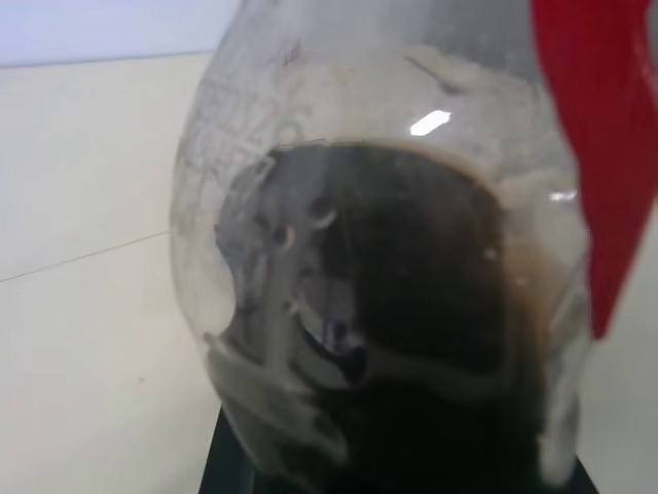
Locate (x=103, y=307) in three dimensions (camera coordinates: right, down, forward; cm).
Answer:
(-10.1, 2.6, 18.1)

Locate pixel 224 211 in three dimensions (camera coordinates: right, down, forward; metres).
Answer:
(-0.043, -0.015, 0.167)

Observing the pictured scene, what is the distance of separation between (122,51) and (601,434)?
533 mm

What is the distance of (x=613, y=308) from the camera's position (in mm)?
190

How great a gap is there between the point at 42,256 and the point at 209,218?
0.339 ft

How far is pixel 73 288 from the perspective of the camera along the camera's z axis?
188 mm

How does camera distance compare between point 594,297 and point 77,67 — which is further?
point 77,67

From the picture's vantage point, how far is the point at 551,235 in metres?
0.174

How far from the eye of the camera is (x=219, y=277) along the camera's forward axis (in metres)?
0.150

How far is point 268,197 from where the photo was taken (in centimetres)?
17.1

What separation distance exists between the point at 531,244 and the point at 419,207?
50 mm

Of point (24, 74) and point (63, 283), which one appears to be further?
point (24, 74)

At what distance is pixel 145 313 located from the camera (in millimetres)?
179

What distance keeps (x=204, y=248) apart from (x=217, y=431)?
99mm

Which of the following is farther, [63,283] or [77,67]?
[77,67]

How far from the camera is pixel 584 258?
0.169 meters

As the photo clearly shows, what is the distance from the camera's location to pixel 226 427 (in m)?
0.068
